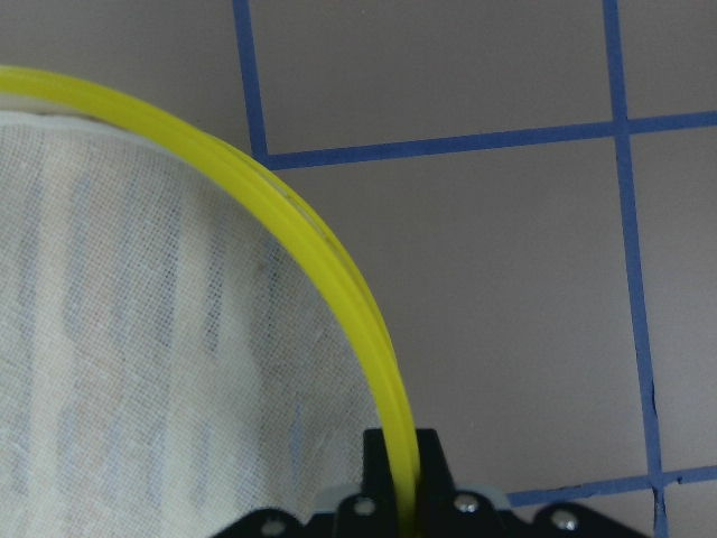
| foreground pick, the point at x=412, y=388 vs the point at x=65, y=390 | The point at x=65, y=390. |
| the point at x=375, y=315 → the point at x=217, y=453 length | 8.6 centimeters. |
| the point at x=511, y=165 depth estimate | 33.6 centimeters. |
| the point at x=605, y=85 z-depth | 33.7 centimeters. |
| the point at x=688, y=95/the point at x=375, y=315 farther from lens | The point at x=688, y=95. |
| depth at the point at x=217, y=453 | 18.2 centimeters. |
